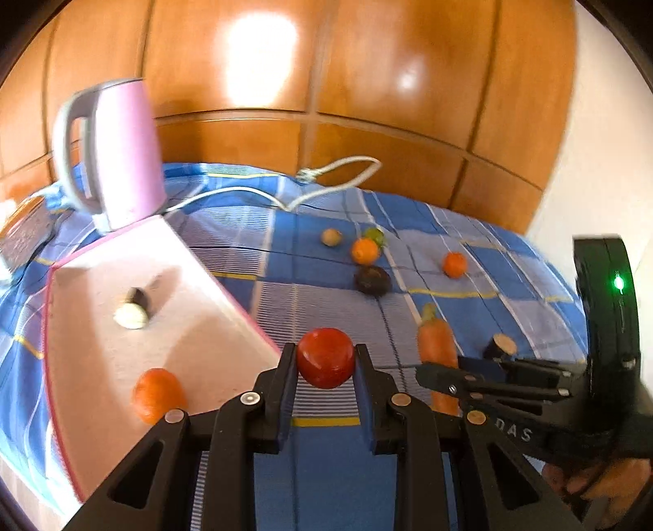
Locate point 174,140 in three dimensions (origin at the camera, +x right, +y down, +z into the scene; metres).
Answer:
(-0.324, -0.279, 0.422)

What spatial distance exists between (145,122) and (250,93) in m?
0.226

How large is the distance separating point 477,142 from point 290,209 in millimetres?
496

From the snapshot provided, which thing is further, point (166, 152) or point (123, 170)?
point (166, 152)

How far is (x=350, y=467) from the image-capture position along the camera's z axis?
0.128 meters

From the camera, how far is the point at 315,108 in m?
0.439

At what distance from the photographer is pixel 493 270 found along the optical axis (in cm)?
39.1

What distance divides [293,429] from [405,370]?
0.111 metres

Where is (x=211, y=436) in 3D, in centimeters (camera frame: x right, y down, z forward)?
(-3.7, 5.3, 6.0)

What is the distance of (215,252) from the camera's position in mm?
289

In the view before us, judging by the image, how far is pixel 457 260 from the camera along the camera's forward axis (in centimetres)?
33.3

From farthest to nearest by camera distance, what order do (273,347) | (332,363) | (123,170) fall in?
(123,170), (273,347), (332,363)

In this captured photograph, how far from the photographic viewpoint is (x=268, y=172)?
49.1 cm

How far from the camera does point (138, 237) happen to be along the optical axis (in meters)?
0.274

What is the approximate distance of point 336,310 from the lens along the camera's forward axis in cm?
25.2

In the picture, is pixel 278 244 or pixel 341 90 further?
pixel 341 90

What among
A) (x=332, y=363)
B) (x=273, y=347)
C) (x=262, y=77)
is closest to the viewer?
(x=332, y=363)

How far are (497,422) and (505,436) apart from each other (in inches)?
1.41

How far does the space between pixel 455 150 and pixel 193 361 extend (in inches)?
25.43

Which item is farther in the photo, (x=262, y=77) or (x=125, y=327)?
(x=262, y=77)

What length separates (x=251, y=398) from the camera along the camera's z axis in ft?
0.241

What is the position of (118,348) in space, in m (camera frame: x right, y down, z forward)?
(-0.185, 0.070, 0.157)

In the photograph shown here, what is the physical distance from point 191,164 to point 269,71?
24.6 cm
